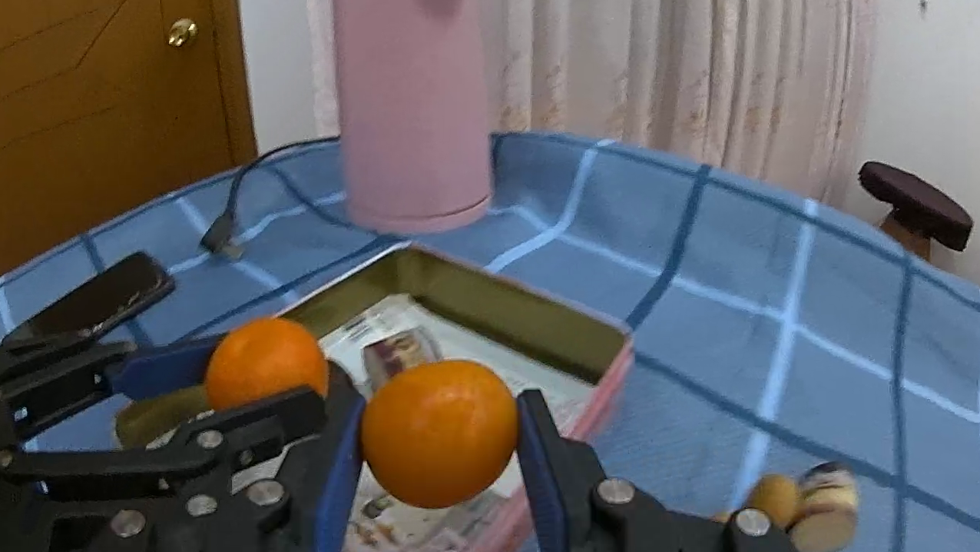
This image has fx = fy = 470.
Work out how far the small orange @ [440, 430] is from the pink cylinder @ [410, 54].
It's about 11.9 in.

